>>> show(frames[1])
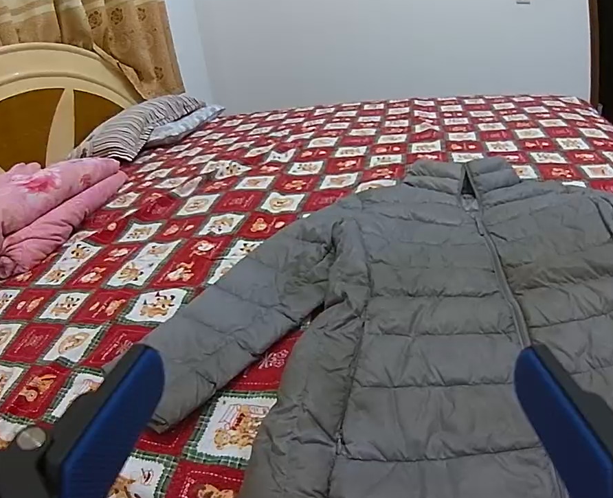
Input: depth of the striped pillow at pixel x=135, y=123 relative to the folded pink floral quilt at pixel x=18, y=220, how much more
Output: 715mm
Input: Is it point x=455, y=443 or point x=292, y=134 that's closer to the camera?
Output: Point x=455, y=443
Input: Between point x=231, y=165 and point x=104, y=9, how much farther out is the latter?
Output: 509mm
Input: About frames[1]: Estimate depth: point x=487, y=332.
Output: 406mm
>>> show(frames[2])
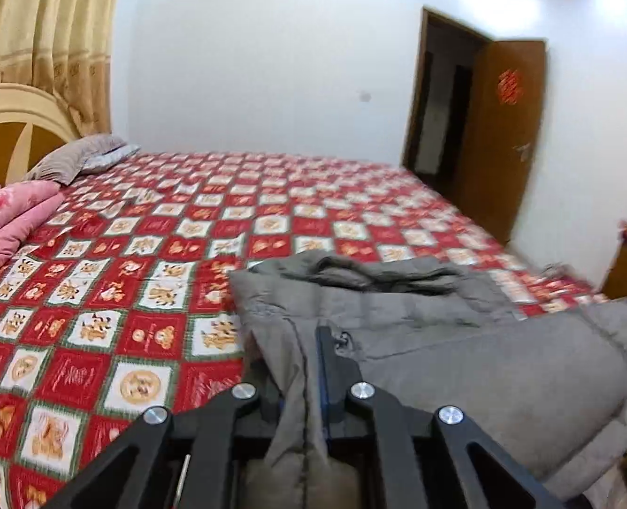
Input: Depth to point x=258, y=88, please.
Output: 2055mm
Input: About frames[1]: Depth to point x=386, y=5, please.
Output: 2158mm
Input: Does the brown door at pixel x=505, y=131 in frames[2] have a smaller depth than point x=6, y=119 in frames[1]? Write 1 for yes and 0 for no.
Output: 0
